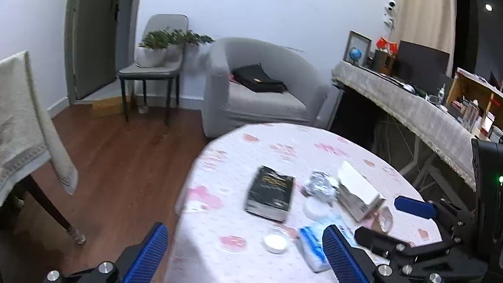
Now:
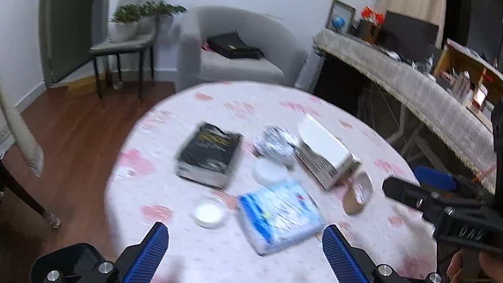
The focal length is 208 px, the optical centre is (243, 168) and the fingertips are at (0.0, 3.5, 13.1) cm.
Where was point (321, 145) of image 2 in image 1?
[355, 186]
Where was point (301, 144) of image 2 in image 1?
[339, 185]
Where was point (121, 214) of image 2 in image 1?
[201, 243]
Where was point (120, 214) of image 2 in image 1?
[200, 243]
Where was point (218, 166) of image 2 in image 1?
[282, 205]
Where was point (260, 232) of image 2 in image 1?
[317, 255]
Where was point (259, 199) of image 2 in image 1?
[314, 231]
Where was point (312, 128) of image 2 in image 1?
[349, 172]
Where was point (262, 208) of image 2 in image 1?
[317, 237]
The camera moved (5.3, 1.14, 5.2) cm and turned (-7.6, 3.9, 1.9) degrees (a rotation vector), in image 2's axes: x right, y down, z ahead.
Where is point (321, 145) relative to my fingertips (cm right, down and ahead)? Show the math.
In image 1: (355, 186)
Lens distortion: too large to triangulate
Estimated depth: about 21.5 cm
Right of the camera: about 8.5 cm
Down from the camera: about -2.6 cm
From the fingertips = (right, down, depth) - fingertips = (8.5, -2.6, 21.5) - (0.0, 3.5, 13.1) = (8.5, -6.1, 8.4) cm
Would closing now pinch that exact spot? no
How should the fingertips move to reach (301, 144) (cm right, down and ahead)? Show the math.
In image 1: (339, 185)
Lens distortion: too large to triangulate
Estimated depth: about 26.5 cm
Right of the camera = (x - centre x) * depth / focal length = (301 - 243) * 26.5 / 208 = 7.4 cm
Down from the camera = (y - centre y) * depth / focal length = (144 - 168) * 26.5 / 208 = -3.1 cm
From the fingertips = (right, down, depth) - fingertips = (7.4, -3.1, 26.5) - (0.0, 3.5, 13.1) = (7.4, -6.6, 13.4) cm
Would closing now pinch that exact spot? no
